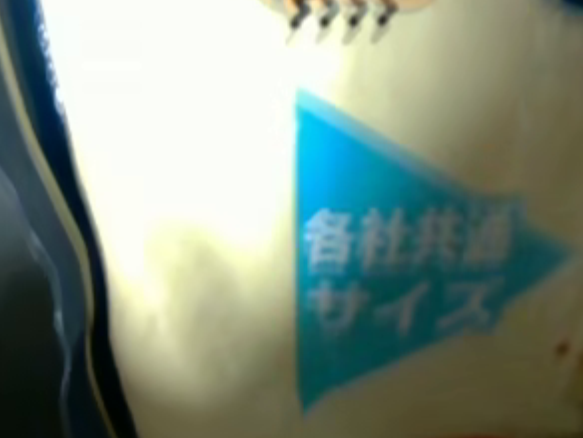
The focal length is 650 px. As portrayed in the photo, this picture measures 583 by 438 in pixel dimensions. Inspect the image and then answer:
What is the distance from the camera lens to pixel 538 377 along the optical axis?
0.083 meters

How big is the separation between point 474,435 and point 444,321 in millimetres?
16

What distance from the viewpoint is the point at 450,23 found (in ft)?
0.246

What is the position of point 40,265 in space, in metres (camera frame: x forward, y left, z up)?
(0.088, 0.034, -0.006)

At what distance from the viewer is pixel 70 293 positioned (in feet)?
0.292

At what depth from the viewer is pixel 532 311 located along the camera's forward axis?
0.082 metres

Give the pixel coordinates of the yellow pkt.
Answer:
[434,289]

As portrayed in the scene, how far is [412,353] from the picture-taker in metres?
0.081

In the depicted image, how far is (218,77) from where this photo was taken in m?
0.074

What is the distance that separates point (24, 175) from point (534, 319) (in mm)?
68

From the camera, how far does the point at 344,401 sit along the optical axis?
3.19 inches

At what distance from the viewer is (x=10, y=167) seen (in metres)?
0.083

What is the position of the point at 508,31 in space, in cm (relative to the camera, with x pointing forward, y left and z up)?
(7.6, -2.5, 2.2)

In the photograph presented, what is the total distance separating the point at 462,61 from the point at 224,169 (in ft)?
0.098
